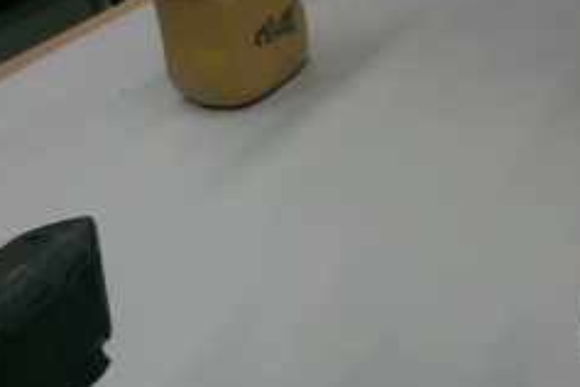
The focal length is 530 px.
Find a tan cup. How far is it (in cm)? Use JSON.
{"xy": [228, 13], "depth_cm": 25.8}
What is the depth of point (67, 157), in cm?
28.7
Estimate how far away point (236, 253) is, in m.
0.21
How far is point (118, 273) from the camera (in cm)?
21.3
